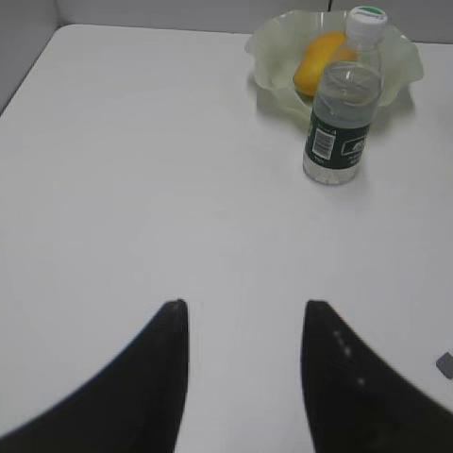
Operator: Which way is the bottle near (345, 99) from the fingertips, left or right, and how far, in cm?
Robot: 9.4 centimetres to the right.
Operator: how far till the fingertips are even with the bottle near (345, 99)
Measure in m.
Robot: Approximately 0.320 metres.
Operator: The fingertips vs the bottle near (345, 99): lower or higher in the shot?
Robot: Lower.
